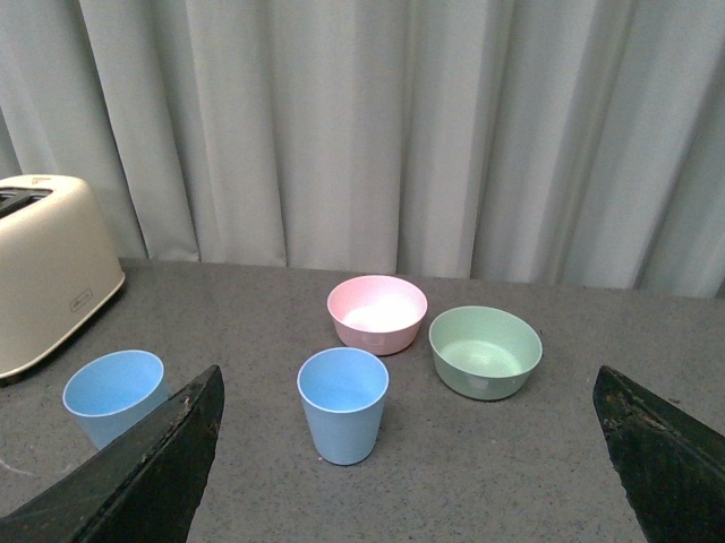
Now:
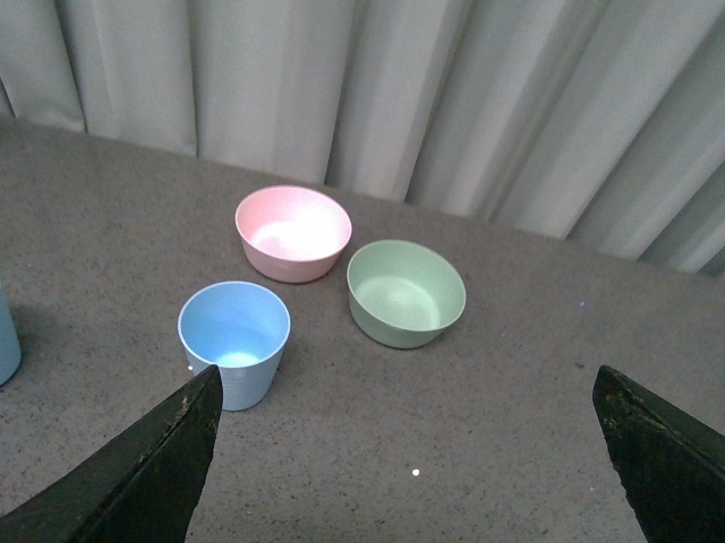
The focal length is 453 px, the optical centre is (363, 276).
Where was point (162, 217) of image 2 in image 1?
[266, 316]
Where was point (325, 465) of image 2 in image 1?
[436, 508]
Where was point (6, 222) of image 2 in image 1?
[150, 334]
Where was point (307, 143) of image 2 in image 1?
[377, 240]
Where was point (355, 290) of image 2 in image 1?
[438, 350]
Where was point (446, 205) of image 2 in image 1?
[510, 274]
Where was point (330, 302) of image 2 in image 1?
[417, 368]
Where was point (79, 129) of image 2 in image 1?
[195, 259]
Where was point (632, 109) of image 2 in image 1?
[662, 160]
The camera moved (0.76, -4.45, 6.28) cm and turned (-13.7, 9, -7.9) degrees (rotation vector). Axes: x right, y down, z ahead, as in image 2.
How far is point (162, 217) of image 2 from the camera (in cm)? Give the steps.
Same point in image 1: (266, 316)
Lens distortion: small
Corrected for the turn = (266, 316) rotated by (13.7, -9, 7.9) degrees = (189, 187)
Disparity in y = 187 − 217 = -30 px
Pixels from centre = 187 − 276 = -89 px
Depth = (focal length × move down − pixels from centre × move ahead) ÷ disparity = (453 × (-4.45) − (-89) × 6.28) ÷ (-30) = (-2015.85 − (-558.92)) ÷ (-30) = -1456.93 ÷ (-30) = 48.6 cm
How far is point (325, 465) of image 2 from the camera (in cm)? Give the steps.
Same point in image 1: (436, 508)
Lens distortion: small
Corrected for the turn = (436, 508) rotated by (13.7, -9, 7.9) degrees = (339, 385)
Disparity in y = 385 − 465 = -80 px
Pixels from centre = 385 − 276 = 109 px
Depth = (focal length × move down − pixels from centre × move ahead) ÷ disparity = (453 × (-4.45) − 109 × 6.28) ÷ (-80) = (-2015.85 − 684.52) ÷ (-80) = -2700.37 ÷ (-80) = 33.8 cm
